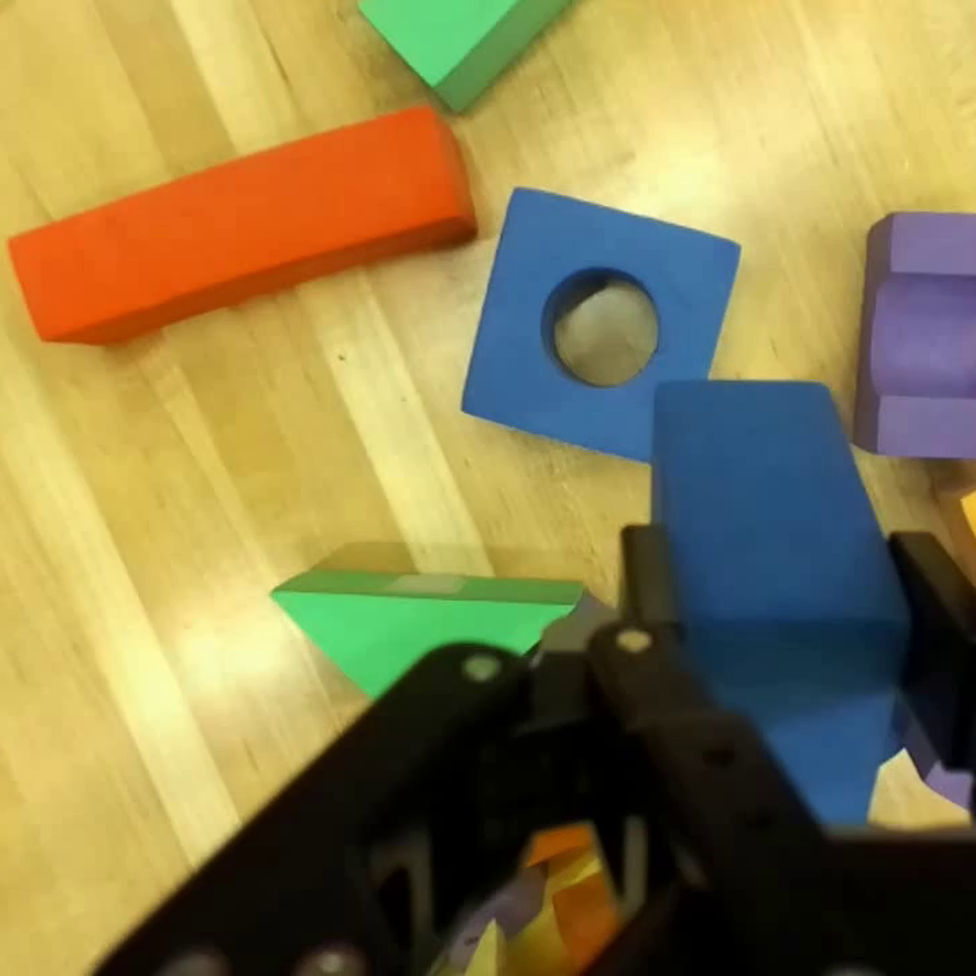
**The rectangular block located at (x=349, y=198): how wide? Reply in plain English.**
42 millimetres wide.

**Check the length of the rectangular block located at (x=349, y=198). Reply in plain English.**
Roughly 152 millimetres.

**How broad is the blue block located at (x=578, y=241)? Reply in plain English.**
Just about 74 millimetres.

